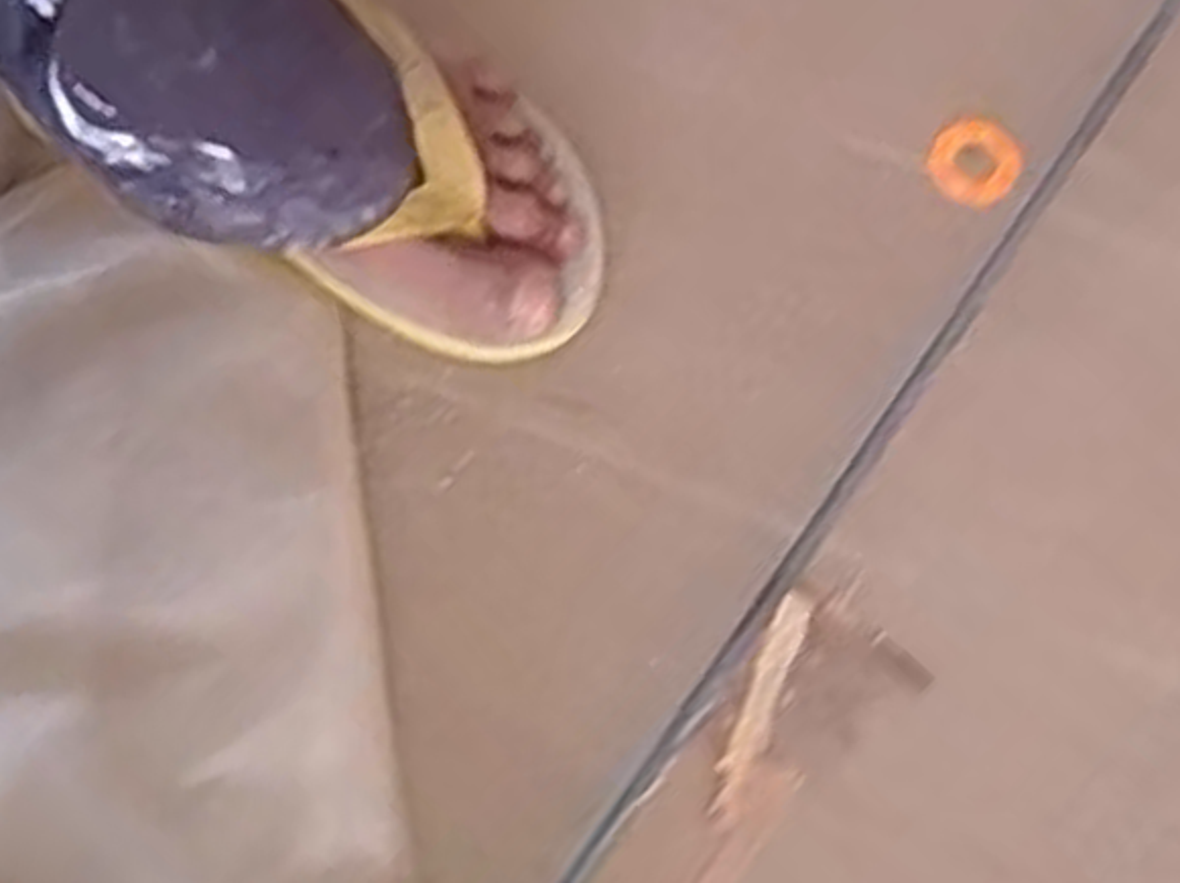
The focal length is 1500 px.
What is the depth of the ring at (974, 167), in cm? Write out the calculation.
Opposite edges: (923, 161), (1024, 161)
True size ≈ 3.7 cm
Apparent size = 1024 − 923 = 101 px
Depth = focal length × true size / apparent size = 1500 × 3.7 / 101 = 55.0 cm
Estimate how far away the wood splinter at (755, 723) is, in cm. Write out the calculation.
Opposite edges: (799, 592), (717, 824)
True size ≈ 8.0 cm
Apparent size = √((799 − 717)² + (824 − 592)²) = 246 px
Depth = focal length × true size / apparent size = 1500 × 8.0 / 246 = 48.8 cm
